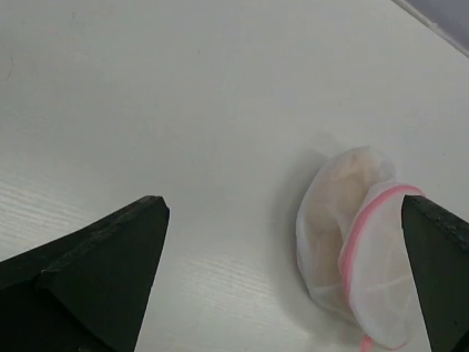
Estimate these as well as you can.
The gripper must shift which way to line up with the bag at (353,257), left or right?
Right
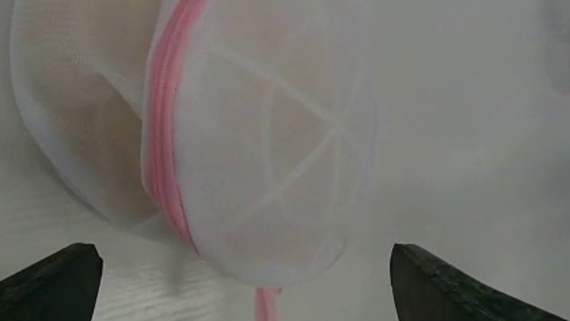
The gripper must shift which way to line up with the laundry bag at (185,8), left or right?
Left
